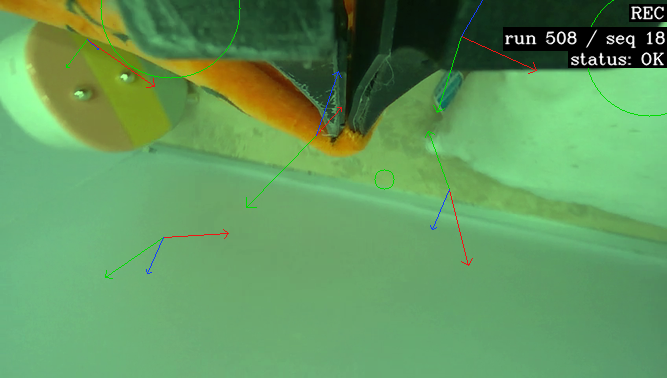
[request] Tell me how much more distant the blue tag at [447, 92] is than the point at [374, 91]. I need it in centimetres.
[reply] 33.3cm
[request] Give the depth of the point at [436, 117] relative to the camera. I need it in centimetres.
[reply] 48.6cm
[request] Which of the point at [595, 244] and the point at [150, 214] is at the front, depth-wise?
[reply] the point at [595, 244]
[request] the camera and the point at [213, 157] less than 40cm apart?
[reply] no
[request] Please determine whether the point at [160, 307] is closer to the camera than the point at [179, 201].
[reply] yes
